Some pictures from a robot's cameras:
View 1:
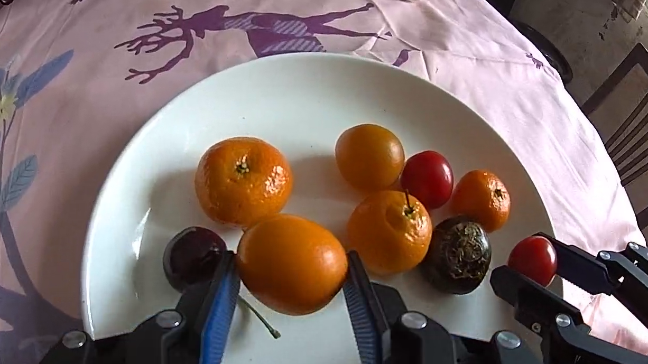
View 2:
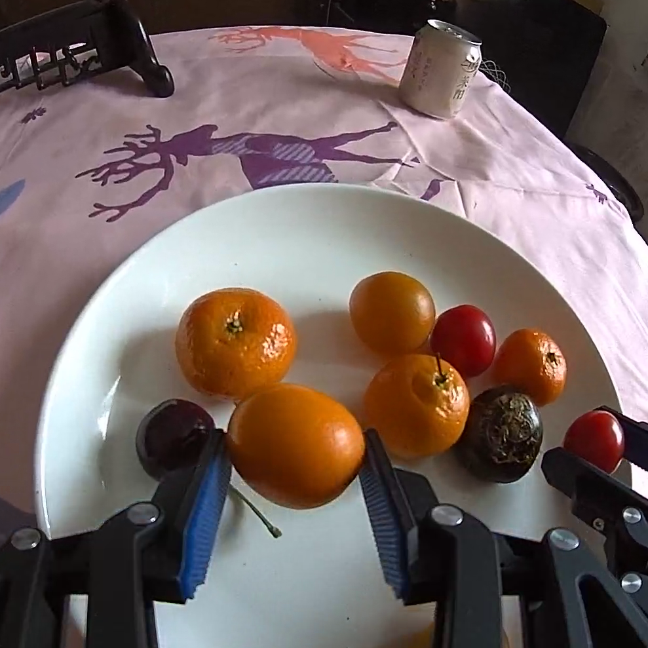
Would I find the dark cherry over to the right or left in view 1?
left

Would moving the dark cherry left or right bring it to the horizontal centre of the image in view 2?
right

